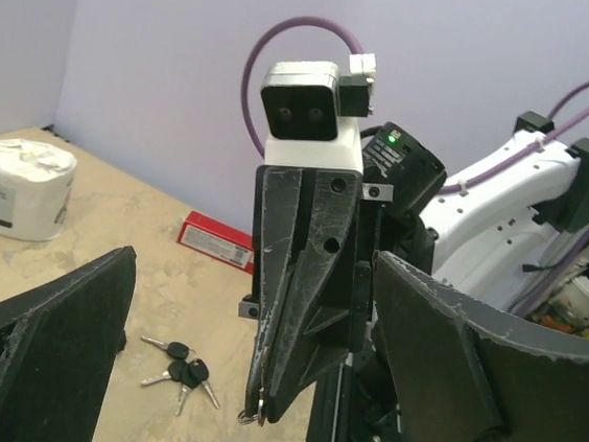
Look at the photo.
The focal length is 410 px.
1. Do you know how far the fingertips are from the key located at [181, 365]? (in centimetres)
Approx. 41.4cm.
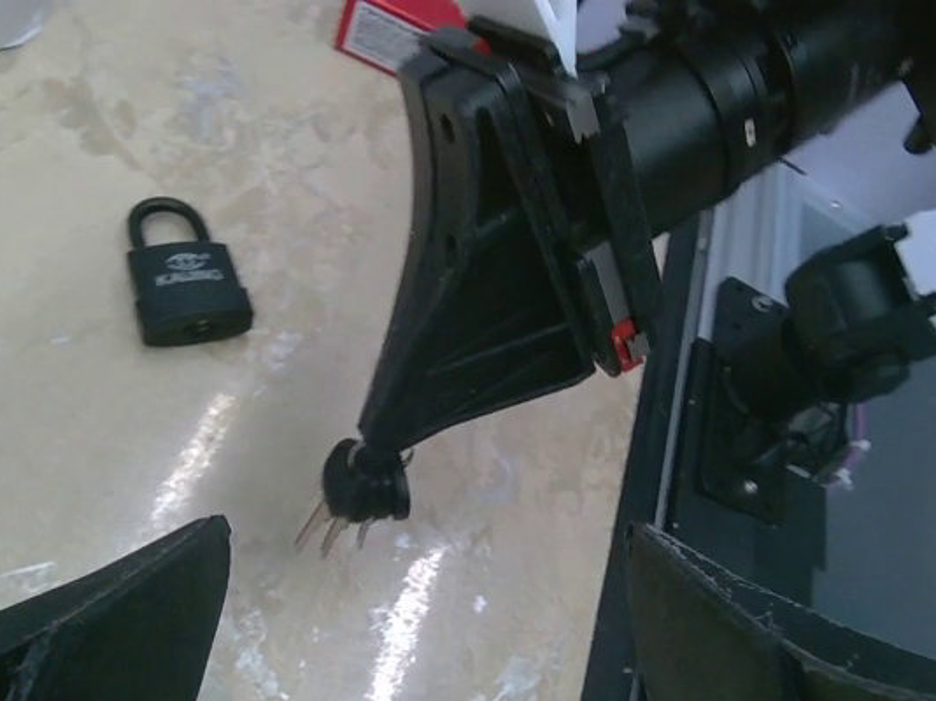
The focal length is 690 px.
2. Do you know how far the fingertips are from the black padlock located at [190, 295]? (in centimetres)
Approx. 25.3cm.
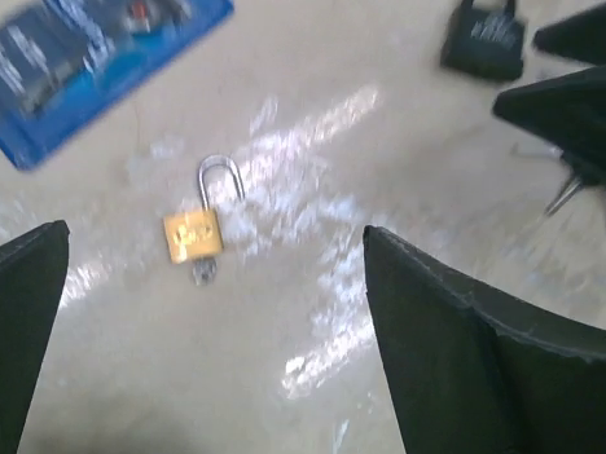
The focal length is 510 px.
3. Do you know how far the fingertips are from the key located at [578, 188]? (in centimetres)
Approx. 34.5cm.
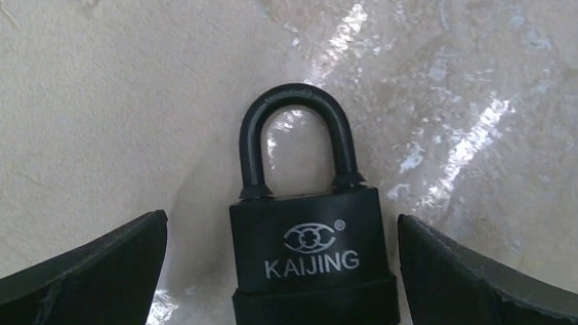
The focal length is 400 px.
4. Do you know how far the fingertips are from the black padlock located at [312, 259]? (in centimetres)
Approx. 2.2cm.
